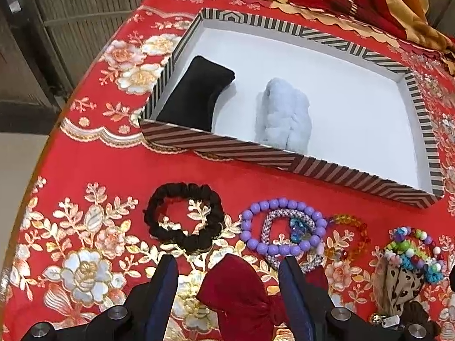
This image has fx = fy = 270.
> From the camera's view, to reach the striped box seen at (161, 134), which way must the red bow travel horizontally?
left
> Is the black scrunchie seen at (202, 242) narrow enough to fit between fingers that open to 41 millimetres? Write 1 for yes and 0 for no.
0
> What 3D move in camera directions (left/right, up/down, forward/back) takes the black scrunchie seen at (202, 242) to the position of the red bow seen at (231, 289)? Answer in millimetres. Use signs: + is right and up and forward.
[24, -32, -25]
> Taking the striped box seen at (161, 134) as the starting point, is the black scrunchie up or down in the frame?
down
